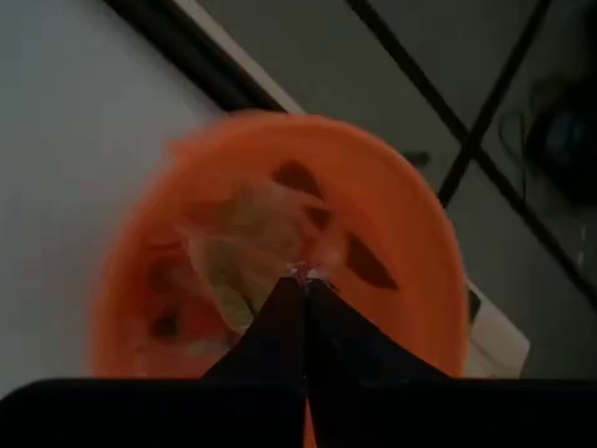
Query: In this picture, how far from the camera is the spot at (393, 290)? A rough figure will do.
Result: 8 in
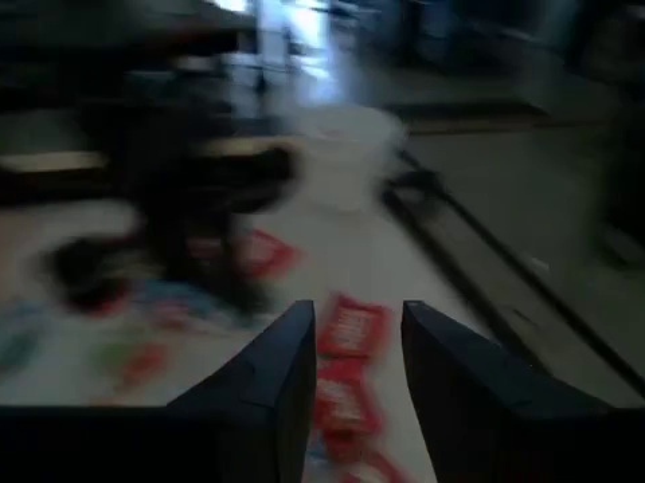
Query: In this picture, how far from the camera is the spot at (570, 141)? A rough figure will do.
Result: 120 in
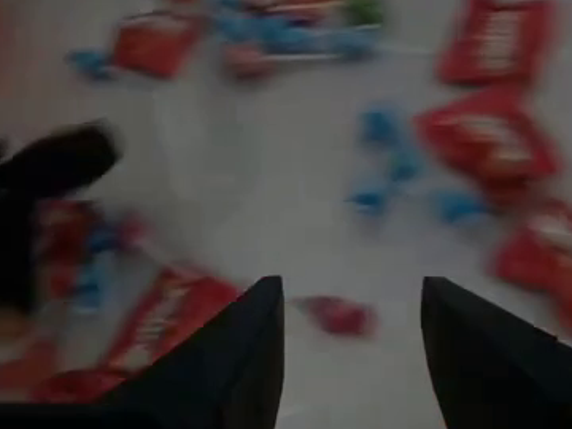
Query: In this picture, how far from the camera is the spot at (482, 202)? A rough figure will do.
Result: 12 in
